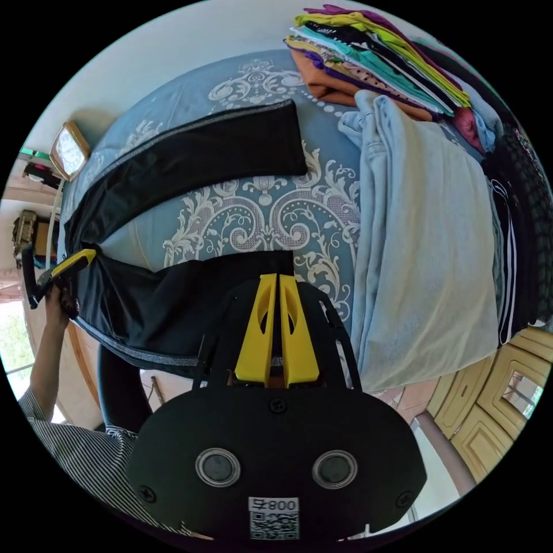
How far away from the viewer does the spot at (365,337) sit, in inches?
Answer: 6.8 in.
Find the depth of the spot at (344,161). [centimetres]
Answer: 18.0 cm.
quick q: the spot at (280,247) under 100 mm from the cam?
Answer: No.
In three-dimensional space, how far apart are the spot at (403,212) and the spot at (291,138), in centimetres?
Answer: 18.5 cm.
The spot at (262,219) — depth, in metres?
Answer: 0.198 m.
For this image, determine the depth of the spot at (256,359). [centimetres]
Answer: 6.5 cm.
